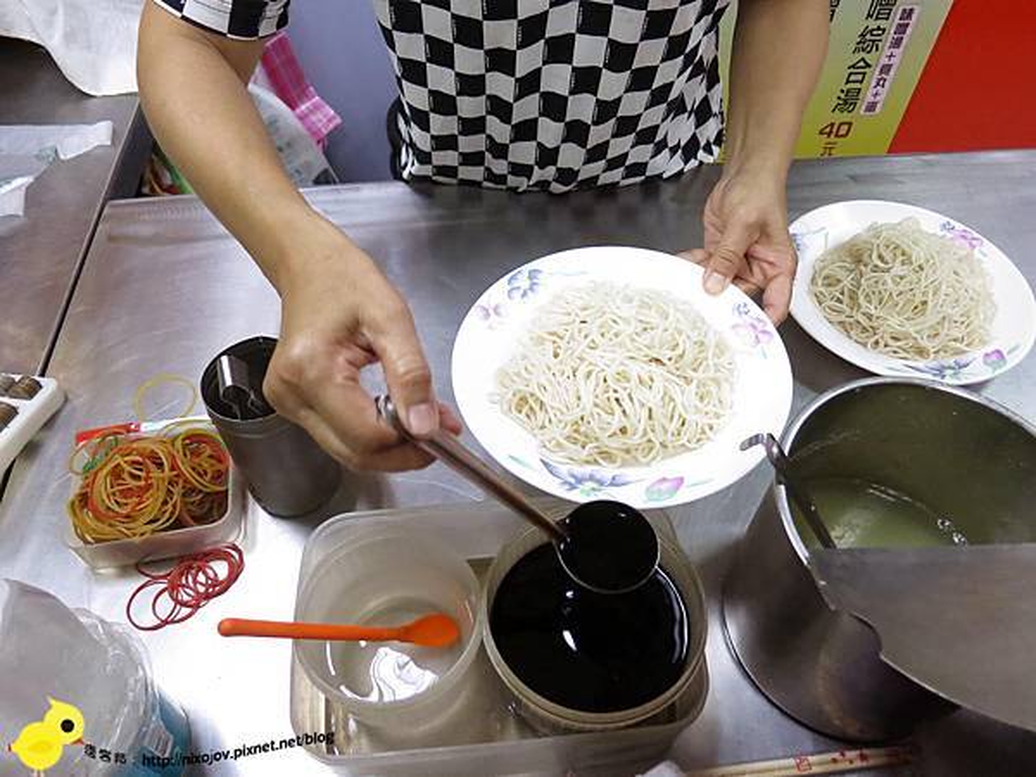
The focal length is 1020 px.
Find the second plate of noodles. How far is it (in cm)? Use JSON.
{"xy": [910, 292], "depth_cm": 87.2}
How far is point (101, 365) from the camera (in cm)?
86.2
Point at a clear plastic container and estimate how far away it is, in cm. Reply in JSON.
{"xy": [577, 717], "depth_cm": 59.5}
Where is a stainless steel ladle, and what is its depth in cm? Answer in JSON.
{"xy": [565, 534], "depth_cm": 63.2}
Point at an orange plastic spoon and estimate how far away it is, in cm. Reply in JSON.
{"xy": [349, 632], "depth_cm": 64.4}
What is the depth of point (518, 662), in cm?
62.3
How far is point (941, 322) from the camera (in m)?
0.86
